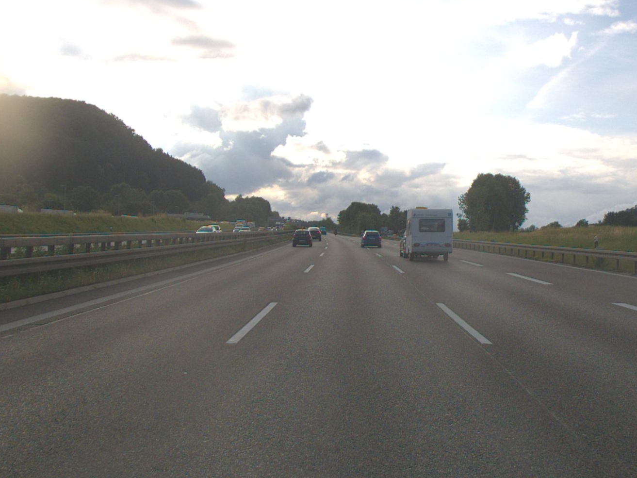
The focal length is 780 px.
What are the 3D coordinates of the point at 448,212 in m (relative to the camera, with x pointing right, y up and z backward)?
(6.14, 1.18, -36.80)

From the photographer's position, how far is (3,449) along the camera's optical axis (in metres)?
5.68

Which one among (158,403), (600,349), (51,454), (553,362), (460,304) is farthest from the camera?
(460,304)

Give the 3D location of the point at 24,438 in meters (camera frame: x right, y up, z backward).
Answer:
(-2.13, -1.39, -5.95)

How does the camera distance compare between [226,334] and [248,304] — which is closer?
[226,334]

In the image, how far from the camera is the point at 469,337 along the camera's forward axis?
36.4 feet

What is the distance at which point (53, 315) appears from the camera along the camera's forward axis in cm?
1410

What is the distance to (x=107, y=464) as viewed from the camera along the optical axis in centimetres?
524

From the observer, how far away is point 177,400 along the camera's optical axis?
23.3 feet

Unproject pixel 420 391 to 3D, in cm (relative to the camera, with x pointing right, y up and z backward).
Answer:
(98, -139, -747)

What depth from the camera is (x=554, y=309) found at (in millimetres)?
14826

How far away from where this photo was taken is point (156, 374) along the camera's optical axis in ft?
27.4

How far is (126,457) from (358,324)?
7505mm

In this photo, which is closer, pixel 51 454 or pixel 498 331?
pixel 51 454

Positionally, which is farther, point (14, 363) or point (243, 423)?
point (14, 363)

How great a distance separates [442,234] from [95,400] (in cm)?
3062

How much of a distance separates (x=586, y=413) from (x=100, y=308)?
10916 mm

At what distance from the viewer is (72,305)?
1587 centimetres

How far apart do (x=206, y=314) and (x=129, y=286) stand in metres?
7.27

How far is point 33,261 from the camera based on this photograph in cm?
1736

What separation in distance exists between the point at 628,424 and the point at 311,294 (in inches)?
497

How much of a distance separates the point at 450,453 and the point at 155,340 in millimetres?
6274

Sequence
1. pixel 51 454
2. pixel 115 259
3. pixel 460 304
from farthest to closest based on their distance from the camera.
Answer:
pixel 115 259 → pixel 460 304 → pixel 51 454
